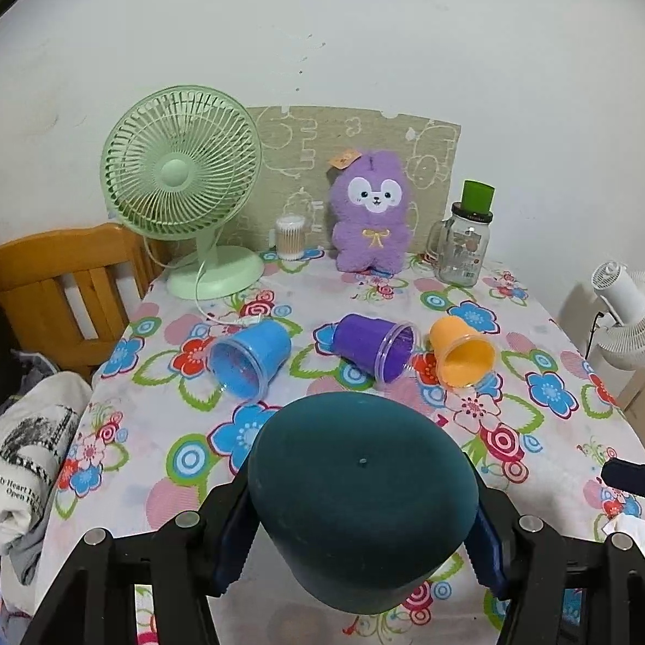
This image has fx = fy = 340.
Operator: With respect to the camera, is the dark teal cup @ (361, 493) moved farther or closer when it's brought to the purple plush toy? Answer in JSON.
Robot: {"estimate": "farther"}
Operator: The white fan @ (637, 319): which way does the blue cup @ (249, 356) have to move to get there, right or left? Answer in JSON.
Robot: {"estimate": "right"}
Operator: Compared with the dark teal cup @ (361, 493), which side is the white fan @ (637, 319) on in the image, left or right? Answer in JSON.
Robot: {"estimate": "right"}
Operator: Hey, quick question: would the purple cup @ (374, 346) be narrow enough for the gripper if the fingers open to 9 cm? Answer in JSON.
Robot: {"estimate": true}
